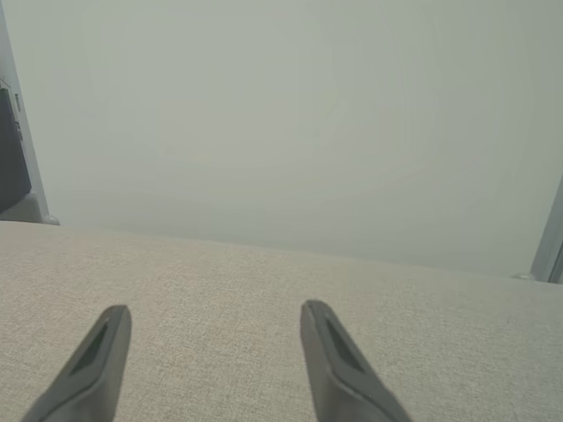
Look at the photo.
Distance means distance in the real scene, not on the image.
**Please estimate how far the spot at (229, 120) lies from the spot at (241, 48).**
11.3 centimeters

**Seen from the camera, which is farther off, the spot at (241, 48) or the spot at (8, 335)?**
the spot at (241, 48)

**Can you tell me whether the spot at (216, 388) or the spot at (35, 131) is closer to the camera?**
the spot at (216, 388)

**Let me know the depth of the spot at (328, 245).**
79.7 centimeters

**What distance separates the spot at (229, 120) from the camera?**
76.3 centimeters

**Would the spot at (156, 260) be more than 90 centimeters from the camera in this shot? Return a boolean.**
false

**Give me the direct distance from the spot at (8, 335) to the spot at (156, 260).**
16.5 centimeters

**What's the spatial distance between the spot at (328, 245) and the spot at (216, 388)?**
55.9 centimeters

